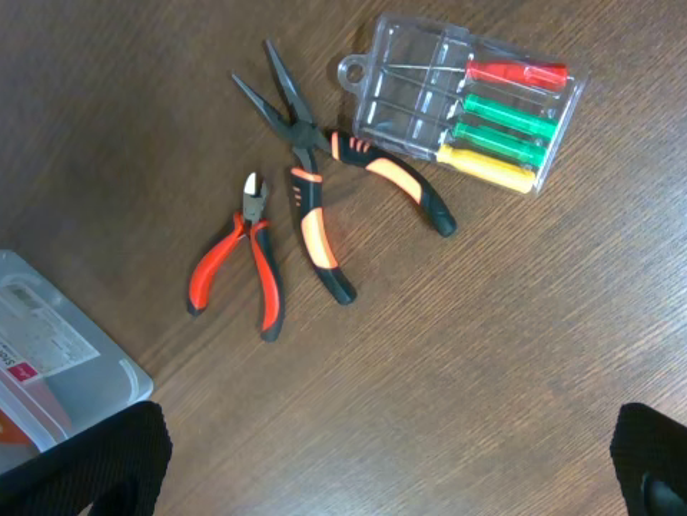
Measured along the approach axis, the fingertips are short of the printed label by 18.5 cm.
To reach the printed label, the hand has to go left.
